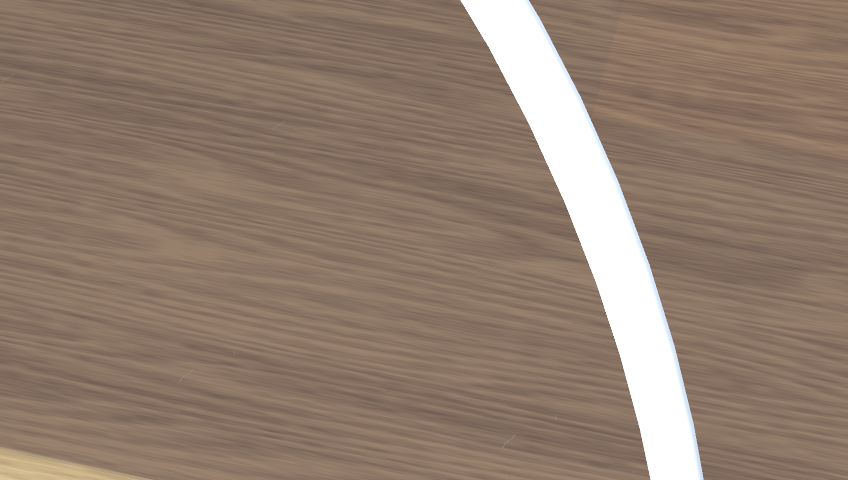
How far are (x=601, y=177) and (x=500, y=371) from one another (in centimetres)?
129.4

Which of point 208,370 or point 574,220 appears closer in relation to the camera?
point 574,220

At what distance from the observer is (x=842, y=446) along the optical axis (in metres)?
1.45

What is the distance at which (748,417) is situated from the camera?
147.3cm

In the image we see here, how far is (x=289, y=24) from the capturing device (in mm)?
1803

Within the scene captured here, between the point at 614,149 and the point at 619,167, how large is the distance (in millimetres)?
28

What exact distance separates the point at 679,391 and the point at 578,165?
47 millimetres

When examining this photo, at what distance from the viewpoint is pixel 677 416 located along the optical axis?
0.797 feet

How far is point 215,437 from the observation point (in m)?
1.47

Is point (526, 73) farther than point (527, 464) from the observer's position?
No

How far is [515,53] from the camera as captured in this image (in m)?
0.22

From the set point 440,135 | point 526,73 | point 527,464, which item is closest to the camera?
point 526,73

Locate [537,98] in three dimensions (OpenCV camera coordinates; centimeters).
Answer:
(1.8, -2.3, 22.2)

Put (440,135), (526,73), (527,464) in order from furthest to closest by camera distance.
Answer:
(440,135), (527,464), (526,73)

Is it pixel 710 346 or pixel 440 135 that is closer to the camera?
pixel 710 346

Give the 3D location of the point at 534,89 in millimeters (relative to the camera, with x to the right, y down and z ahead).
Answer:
(18, -24, 222)

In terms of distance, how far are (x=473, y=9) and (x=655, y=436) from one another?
8.3 centimetres

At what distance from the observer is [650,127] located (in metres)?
1.70

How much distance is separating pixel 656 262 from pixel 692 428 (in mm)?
1357

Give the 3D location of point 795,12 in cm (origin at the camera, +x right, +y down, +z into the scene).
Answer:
(48.8, -29.9, 180.4)

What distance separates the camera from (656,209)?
5.342ft

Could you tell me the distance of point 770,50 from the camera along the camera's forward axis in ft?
5.80

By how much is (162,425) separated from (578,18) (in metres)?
0.76
